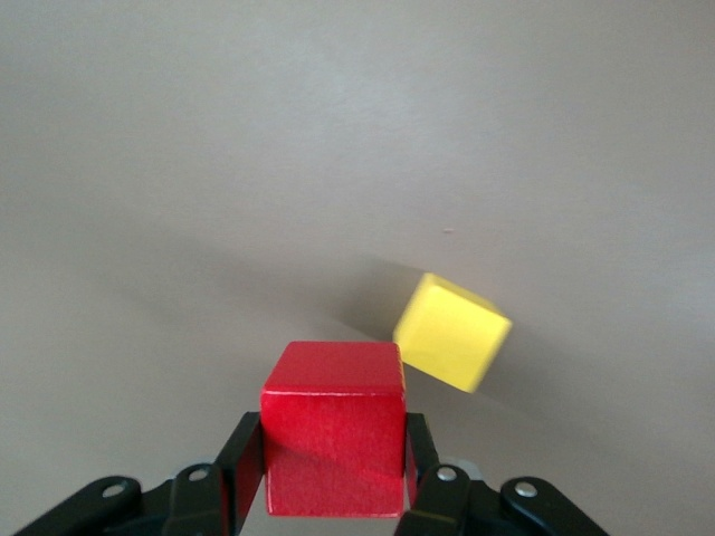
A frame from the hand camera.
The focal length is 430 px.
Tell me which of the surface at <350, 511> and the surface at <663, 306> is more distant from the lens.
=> the surface at <663, 306>
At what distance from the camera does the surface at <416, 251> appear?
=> 28.8 centimetres
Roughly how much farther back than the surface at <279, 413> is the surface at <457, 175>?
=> 13.3 centimetres
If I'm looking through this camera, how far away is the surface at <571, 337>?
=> 29.0 centimetres
